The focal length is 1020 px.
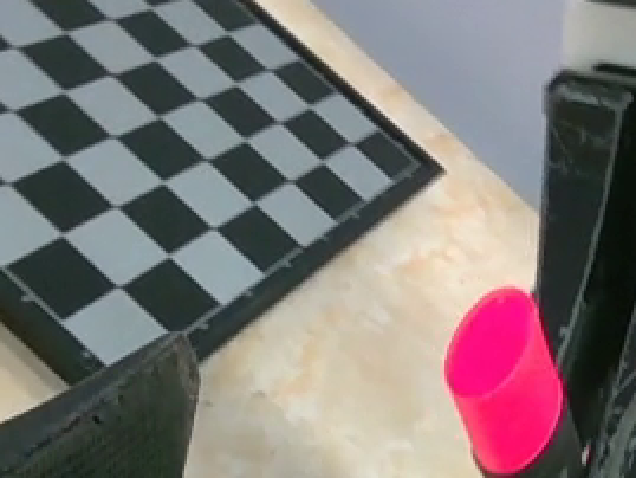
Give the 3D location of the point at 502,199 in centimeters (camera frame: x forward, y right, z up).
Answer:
(73.5, 13.5, 2.8)

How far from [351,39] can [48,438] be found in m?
0.778

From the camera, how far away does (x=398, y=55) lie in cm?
84.3

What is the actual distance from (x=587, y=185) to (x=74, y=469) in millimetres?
179

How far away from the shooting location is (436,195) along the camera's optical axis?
0.701 metres

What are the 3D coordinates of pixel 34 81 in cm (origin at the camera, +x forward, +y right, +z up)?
(56.0, -14.3, 8.2)

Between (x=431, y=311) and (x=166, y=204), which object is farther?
(x=431, y=311)

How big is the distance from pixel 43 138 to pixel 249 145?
118 mm

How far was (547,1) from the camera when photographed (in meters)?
0.755

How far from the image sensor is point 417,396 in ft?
1.843

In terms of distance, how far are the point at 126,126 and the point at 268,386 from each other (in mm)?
160

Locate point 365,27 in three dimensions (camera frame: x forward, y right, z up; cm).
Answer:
(85.2, 4.1, 17.5)

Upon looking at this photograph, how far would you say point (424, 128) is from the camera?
0.752m

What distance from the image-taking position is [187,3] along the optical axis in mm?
676

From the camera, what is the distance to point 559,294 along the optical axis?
0.262m

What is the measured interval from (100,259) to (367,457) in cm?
16.0

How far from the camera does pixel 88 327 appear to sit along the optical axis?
470 millimetres

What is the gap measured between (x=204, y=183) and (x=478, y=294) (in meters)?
0.192

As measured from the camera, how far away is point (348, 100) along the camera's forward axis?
687 millimetres
